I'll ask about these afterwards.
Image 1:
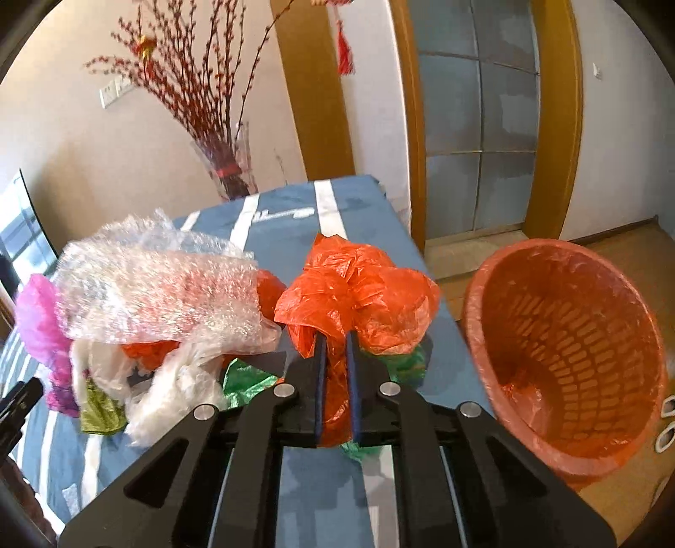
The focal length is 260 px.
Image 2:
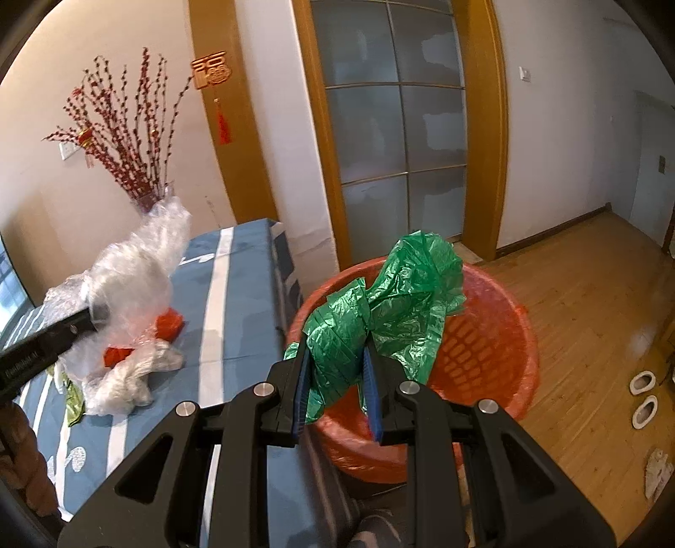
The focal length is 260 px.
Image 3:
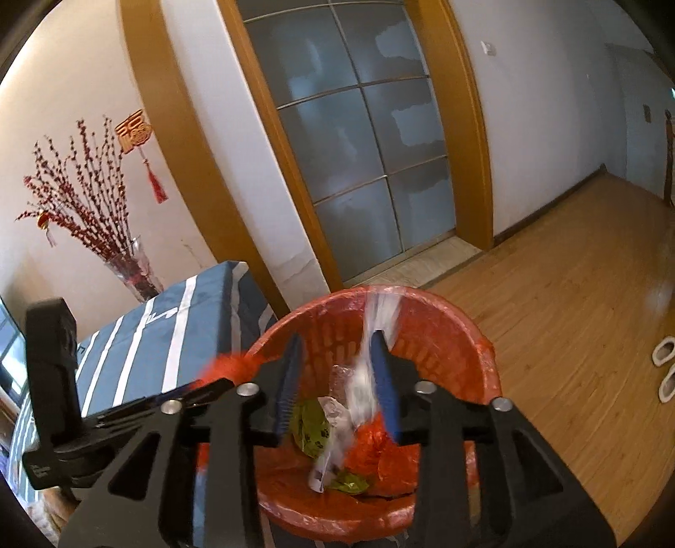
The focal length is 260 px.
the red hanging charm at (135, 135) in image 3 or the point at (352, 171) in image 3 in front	red hanging charm at (135, 135) in image 3
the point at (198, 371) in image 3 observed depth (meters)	0.288
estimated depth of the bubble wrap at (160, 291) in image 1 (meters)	0.150
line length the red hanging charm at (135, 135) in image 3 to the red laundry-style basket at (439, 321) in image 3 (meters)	0.541
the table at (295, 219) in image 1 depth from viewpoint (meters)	0.364
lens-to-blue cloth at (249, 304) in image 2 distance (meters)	0.327
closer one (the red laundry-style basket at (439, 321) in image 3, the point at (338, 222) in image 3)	red laundry-style basket at (439, 321) in image 3
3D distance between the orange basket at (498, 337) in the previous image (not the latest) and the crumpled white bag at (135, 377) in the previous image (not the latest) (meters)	0.440
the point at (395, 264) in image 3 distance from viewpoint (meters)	1.622
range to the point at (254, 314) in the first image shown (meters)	0.167
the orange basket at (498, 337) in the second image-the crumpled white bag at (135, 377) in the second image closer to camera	crumpled white bag
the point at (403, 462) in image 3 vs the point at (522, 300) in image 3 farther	point at (522, 300) in image 3
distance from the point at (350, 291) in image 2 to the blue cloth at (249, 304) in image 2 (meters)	0.245
